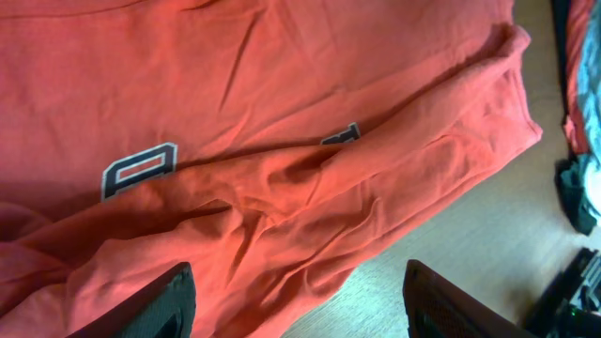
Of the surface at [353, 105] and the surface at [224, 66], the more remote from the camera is the surface at [353, 105].
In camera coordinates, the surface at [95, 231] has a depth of 17.4 cm.
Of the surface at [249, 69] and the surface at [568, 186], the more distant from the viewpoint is the surface at [568, 186].
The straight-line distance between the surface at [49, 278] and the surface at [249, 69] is 17.5 cm.
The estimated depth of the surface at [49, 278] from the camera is 15.4 cm.
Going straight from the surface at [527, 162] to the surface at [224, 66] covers 47.7 cm.
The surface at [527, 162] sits 46.6 cm from the camera.
